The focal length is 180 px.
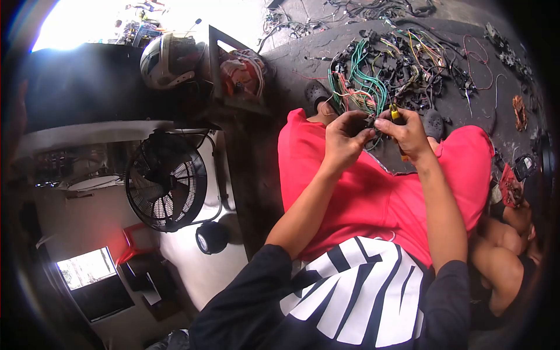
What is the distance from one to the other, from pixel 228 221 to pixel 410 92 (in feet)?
4.230

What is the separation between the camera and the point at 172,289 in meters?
2.030

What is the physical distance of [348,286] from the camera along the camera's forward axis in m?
0.222

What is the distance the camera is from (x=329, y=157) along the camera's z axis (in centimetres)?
31.3

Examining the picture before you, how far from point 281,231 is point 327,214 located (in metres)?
0.099

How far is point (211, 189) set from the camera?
1.169 meters

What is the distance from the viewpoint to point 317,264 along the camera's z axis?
0.335 metres

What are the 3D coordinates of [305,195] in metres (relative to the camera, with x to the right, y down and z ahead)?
(0.050, 0.038, 0.339)

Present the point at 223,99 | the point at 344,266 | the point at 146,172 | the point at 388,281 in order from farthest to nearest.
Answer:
the point at 146,172 → the point at 223,99 → the point at 344,266 → the point at 388,281

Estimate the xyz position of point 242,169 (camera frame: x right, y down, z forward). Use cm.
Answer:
(-21.8, -3.9, 108.0)

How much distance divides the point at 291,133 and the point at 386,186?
0.251 metres

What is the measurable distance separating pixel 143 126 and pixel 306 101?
90.6 cm

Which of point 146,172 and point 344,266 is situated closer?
point 344,266

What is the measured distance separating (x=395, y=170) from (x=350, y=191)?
54.6cm

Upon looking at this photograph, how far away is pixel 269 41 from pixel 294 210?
170.8 cm

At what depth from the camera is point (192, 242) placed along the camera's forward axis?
1398 millimetres

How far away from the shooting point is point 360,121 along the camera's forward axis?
0.296m

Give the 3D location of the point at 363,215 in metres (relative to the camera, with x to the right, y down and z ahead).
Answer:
(0.169, 0.080, 0.325)

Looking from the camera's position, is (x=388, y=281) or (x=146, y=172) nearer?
(x=388, y=281)

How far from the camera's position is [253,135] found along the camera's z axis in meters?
1.043

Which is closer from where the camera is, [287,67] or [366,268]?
[366,268]

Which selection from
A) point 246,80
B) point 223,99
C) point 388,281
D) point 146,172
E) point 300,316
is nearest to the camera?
point 300,316

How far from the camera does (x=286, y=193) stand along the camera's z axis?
41.7 centimetres
